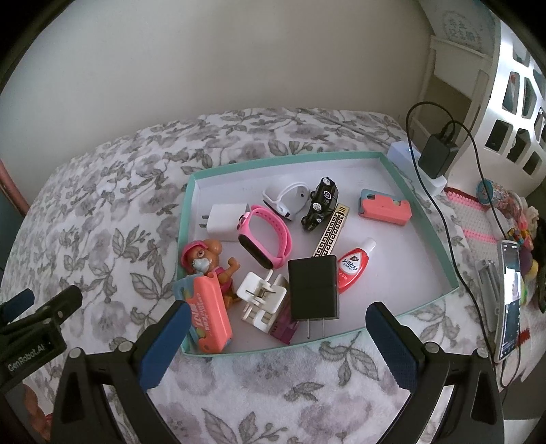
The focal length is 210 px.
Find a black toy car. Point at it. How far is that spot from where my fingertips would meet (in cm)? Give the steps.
Where the fingertips would meet: pixel (278, 298), depth ≈ 12.9 cm
Black toy car: pixel (320, 203), depth ≈ 22.5 cm
Forward = object depth - fingertip depth = 22.5 - 12.9 = 9.6 cm
Right of the fingertips ≈ 4.8 cm
Down from the fingertips ≈ -7.8 cm
Total distance = sqrt(forward^2 + right^2 + down^2) = sqrt(9.6^2 + 4.8^2 + (-7.8)^2) = 13.3 cm
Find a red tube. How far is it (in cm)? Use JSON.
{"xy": [353, 269], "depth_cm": 19.3}
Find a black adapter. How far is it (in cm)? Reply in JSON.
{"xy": [438, 155], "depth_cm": 22.4}
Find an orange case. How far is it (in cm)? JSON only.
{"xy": [210, 314], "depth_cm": 15.5}
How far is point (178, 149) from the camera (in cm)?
36.1
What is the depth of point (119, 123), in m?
0.446
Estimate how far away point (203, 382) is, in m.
0.161
